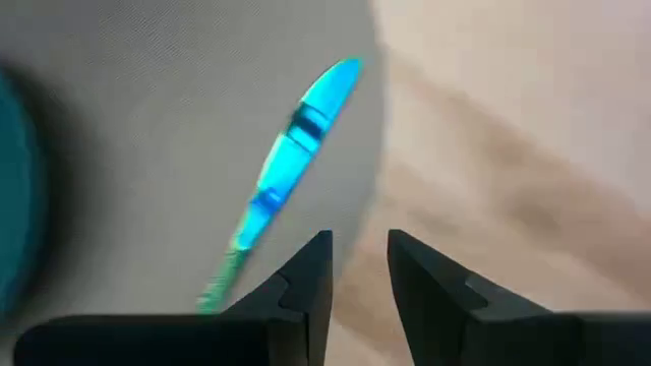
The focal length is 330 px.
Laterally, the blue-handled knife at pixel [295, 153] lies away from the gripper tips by 28 millimetres left.
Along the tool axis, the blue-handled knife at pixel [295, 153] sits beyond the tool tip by 77 millimetres.
